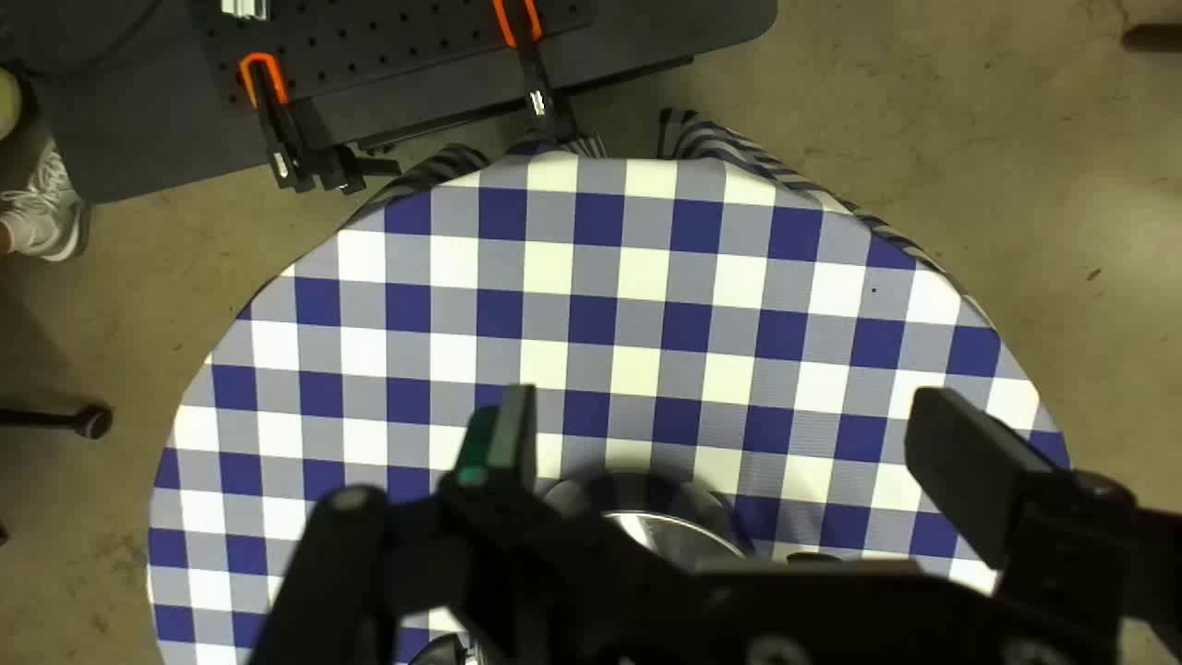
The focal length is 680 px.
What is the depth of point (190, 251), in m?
1.376
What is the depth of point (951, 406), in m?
0.145
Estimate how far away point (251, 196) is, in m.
1.338
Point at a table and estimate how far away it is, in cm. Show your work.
Location: (636, 305)
Edges: (170, 431), (1007, 346)
Apparent span = sqrt((1007 - 170)^2 + (431 - 346)^2) = 841 px
Actual span ≈ 75.7 cm
Depth = focal length * actual span / apparent span = 680 * 75.7 / 841 = 61.2 cm
